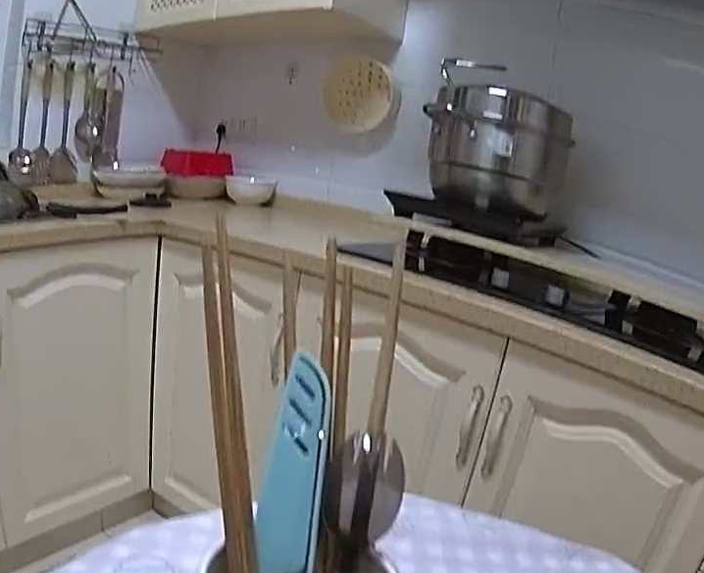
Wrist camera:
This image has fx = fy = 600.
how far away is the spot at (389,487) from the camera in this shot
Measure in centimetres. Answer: It's roughly 23.7 cm from the lens.
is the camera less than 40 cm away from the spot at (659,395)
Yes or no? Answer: No.
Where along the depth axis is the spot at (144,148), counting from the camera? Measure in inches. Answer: Maybe 73.6 in.
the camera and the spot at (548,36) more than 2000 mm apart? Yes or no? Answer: No.
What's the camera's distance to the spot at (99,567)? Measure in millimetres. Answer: The spot at (99,567) sits about 325 mm away.
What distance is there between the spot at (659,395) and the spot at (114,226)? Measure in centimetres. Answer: 105.6 cm
